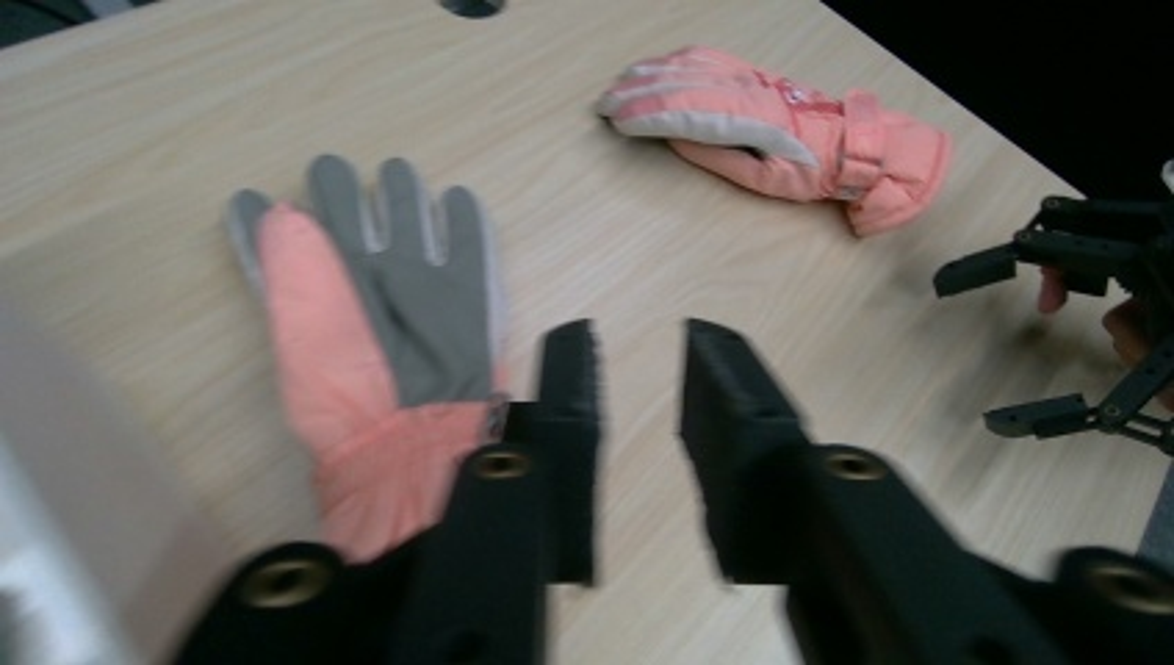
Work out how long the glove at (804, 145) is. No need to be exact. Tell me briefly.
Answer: It's about 8 inches long.
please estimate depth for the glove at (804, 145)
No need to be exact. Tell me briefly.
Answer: 14 inches, roughly.
